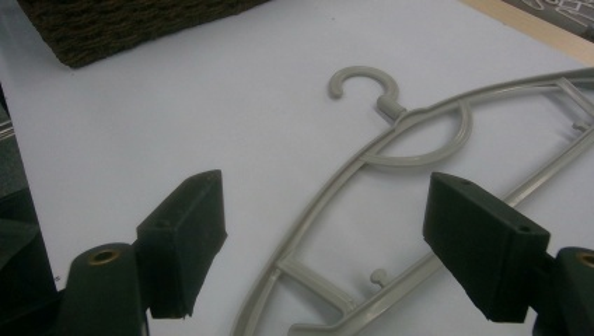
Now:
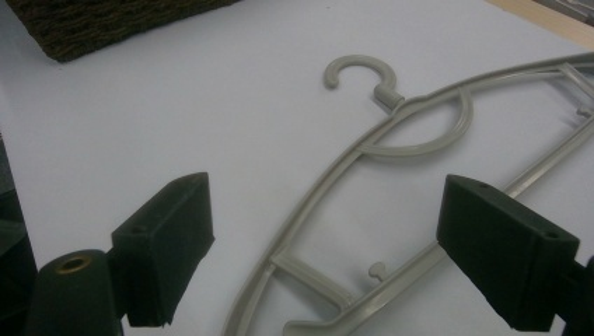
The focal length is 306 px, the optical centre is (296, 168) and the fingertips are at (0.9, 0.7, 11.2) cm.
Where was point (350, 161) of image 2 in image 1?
[353, 170]
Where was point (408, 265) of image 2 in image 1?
[408, 272]
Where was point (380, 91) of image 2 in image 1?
[383, 102]
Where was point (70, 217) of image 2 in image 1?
[83, 218]
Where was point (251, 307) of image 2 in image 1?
[258, 310]
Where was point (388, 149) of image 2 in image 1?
[390, 159]
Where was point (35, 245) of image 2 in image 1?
[49, 245]
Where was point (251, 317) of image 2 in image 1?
[258, 319]
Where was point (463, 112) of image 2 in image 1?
[462, 124]
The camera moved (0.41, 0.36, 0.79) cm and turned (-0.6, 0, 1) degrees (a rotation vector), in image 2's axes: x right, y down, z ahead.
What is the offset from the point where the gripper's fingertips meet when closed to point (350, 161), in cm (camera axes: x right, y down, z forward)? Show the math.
Match in image 1: (353, 170)
Lens distortion: small
With the camera's turn undone = (353, 170) rotated by (0.6, 0, -1) degrees = (353, 166)
Disparity in y = 166 - 161 = 5 px, too small to triangulate
Depth ~ 22.3 cm
Right of the camera = (x - centre x) * depth / focal length = (350 - 296) * 22.3 / 306 = 3.9 cm
Down from the camera = (y - centre y) * depth / focal length = (161 - 168) * 22.3 / 306 = -0.5 cm
Offset = (right, down, depth) - fingertips = (3.9, -0.5, 22.3) - (0.9, 0.7, 11.2) = (3.0, -1.2, 11.1) cm
Would the fingertips close on that exact spot? no
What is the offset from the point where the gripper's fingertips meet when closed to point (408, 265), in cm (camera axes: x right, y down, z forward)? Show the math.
Match in image 1: (408, 272)
Lens distortion: small
With the camera's turn undone = (408, 272) rotated by (0.6, 0, -1) degrees = (409, 266)
Disparity in x = 409 - 408 = 1 px, too small to triangulate
Depth ~ 17.1 cm
Right of the camera = (x - centre x) * depth / focal length = (408 - 296) * 17.1 / 306 = 6.3 cm
Down from the camera = (y - centre y) * depth / focal length = (265 - 168) * 17.1 / 306 = 5.4 cm
Offset = (right, down, depth) - fingertips = (6.3, 5.4, 17.1) - (0.9, 0.7, 11.2) = (5.4, 4.7, 5.9) cm
Would the fingertips close on that exact spot? no
